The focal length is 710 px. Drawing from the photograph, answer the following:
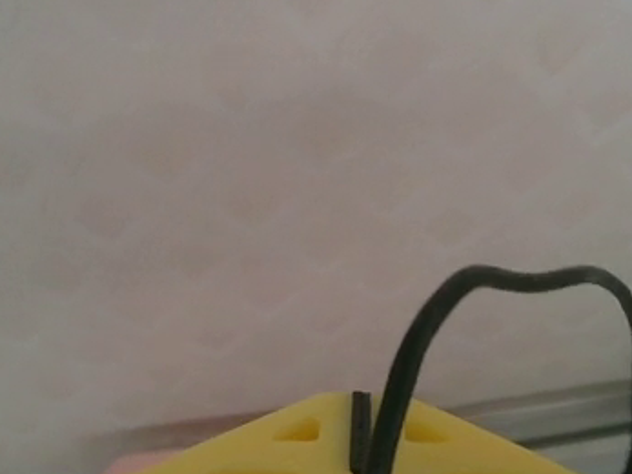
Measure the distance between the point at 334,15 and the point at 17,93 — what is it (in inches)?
4.64

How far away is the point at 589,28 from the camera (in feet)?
0.875

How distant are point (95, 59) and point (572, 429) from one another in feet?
1.431

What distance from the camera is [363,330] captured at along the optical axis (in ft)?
1.364

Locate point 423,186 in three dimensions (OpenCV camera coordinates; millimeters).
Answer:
(50, -23, 325)

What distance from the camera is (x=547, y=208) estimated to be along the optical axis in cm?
35.0

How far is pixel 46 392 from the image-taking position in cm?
42.1

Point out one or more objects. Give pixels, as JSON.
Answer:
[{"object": "black cable", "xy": [519, 281]}]

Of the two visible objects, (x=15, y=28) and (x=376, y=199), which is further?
(x=376, y=199)

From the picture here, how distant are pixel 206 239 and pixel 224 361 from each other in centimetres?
11.1

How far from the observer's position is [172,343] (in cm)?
39.9

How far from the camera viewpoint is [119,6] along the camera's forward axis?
238 mm

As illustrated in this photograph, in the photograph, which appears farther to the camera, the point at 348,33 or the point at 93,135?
the point at 93,135

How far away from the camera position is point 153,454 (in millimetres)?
432

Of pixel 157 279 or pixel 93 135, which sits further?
pixel 157 279

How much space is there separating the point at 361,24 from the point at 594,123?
123mm

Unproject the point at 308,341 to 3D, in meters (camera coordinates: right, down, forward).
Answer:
(-0.004, 0.061, 0.416)

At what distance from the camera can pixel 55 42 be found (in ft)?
0.807
